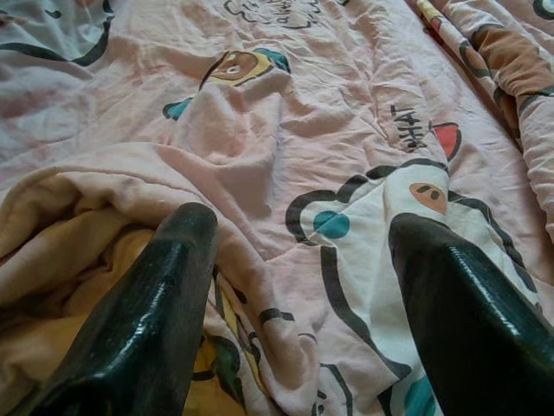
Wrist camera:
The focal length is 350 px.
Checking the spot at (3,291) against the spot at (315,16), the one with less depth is the spot at (3,291).
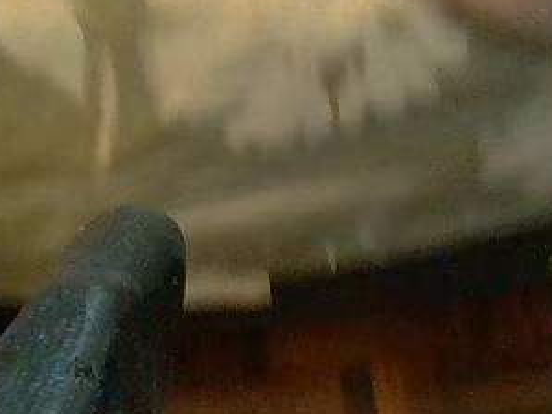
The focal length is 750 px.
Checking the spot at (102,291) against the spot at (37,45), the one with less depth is the spot at (102,291).
